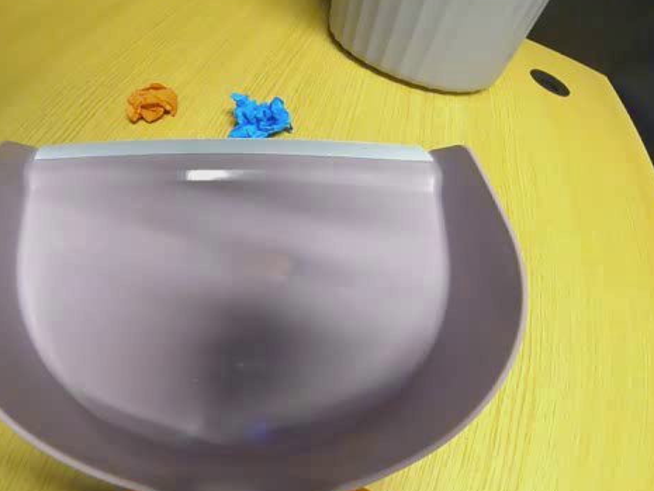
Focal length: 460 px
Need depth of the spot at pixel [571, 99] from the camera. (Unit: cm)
44.6 cm
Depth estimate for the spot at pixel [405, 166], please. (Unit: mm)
180 mm
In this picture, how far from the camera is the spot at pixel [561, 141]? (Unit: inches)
15.1 in
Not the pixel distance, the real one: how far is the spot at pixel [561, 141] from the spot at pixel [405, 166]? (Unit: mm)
295 mm
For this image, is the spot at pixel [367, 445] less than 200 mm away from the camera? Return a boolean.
true
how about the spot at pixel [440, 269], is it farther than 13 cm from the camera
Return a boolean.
true
